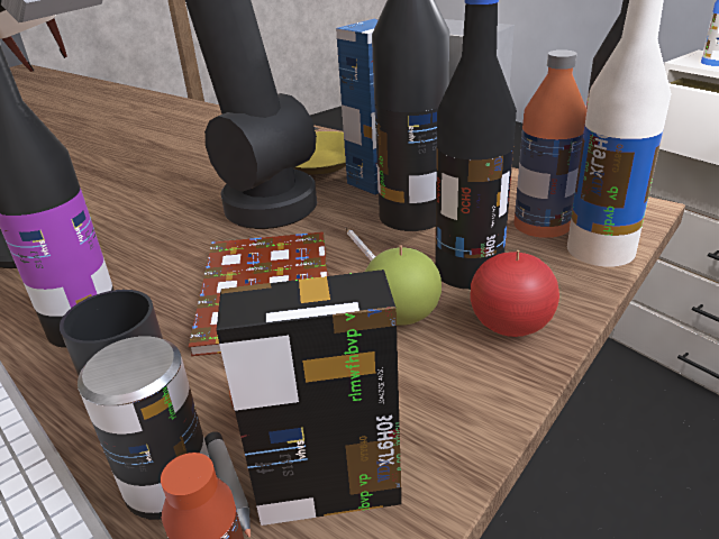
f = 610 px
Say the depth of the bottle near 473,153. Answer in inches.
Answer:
The photo places the bottle near 473,153 at a depth of 22.8 in.
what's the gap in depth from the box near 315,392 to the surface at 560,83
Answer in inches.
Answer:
The depth of the surface at 560,83 exceeds that of the box near 315,392 by 11.5 in.
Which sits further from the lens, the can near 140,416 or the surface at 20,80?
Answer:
Comparing how far the surface at 20,80 and the can near 140,416 are from the camera, the farther is the surface at 20,80.
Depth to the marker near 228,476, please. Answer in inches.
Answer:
Along the camera's viewing axis, the marker near 228,476 is 17.8 in out.
